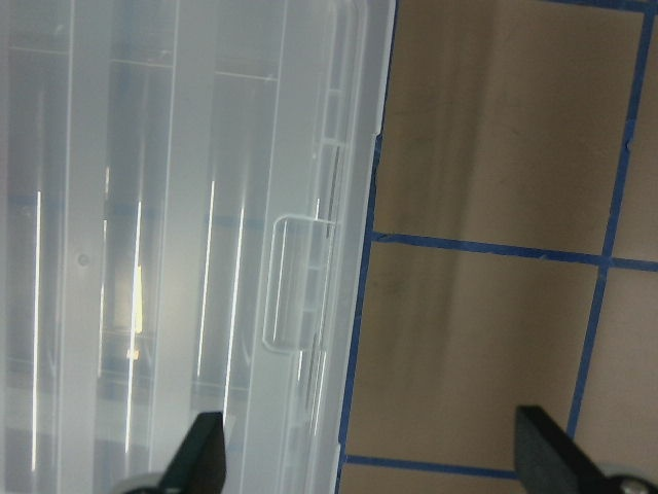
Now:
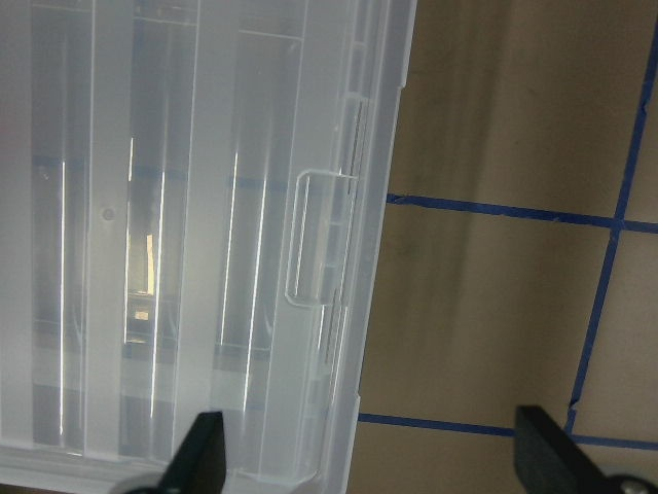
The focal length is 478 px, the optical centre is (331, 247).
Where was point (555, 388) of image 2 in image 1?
hidden
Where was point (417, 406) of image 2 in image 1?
[404, 448]
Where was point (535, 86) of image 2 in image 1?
[518, 124]
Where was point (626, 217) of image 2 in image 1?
[614, 254]
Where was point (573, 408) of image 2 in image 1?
hidden
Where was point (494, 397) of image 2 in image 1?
[483, 439]
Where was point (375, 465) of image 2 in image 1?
out of view
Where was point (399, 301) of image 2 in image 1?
[383, 340]
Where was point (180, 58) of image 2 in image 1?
[157, 99]
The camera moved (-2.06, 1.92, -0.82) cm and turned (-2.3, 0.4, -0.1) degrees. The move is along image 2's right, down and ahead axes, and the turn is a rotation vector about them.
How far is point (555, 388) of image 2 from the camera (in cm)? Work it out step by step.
In image 1: hidden, so can't triangulate
Depth ≈ 51.2 cm
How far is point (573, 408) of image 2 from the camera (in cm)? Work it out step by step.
In image 1: hidden, so can't triangulate
Depth ≈ 51.7 cm
